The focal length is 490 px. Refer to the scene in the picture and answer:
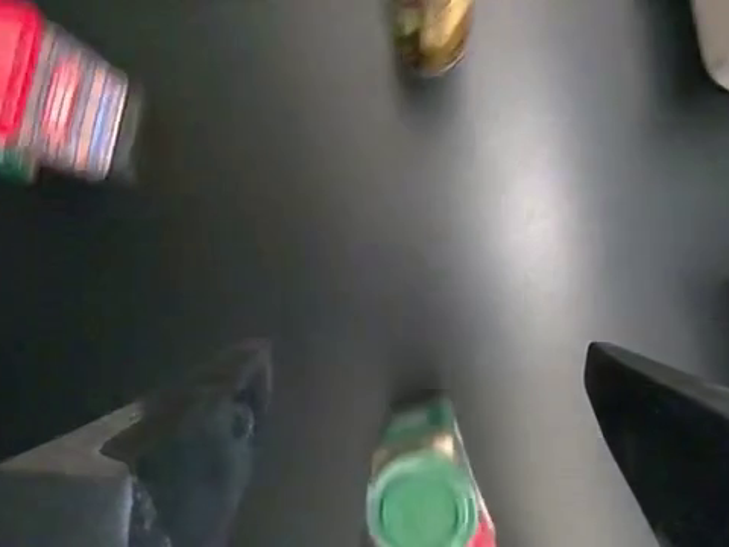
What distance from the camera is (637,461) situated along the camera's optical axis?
3.39 inches

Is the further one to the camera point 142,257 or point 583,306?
point 142,257

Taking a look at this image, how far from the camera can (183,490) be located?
71mm

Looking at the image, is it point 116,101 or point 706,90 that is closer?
point 706,90

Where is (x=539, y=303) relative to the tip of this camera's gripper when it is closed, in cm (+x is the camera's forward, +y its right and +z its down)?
(18.7, 9.2, -0.2)

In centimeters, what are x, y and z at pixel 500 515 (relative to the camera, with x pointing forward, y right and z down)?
(28.8, 8.1, 14.5)

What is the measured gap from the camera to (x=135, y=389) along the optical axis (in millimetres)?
326

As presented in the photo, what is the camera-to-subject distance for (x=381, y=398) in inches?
11.96

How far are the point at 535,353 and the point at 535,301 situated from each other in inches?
1.23

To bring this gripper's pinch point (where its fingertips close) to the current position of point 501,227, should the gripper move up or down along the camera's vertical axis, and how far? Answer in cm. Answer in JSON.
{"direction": "up", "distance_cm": 4.8}

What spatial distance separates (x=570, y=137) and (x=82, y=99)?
0.299 meters

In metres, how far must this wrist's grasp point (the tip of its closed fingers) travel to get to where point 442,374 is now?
0.199

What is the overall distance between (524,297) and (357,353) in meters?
0.109

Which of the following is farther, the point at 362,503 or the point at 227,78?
the point at 227,78

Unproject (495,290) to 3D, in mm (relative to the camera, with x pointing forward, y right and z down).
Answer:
(299, 81, 11)

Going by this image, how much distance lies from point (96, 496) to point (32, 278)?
0.350m

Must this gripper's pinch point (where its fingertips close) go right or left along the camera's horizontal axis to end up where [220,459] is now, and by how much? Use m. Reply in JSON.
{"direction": "left", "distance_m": 0.039}

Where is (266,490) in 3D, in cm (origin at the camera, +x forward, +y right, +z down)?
(30.9, -6.1, 13.5)

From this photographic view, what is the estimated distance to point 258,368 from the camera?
99 mm

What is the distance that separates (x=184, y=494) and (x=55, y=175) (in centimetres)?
34.7

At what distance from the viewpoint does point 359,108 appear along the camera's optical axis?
1.052ft

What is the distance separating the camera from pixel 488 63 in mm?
311

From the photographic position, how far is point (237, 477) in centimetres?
9.0

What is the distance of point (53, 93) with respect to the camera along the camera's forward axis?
0.929ft

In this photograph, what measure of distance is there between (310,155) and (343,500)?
0.218m
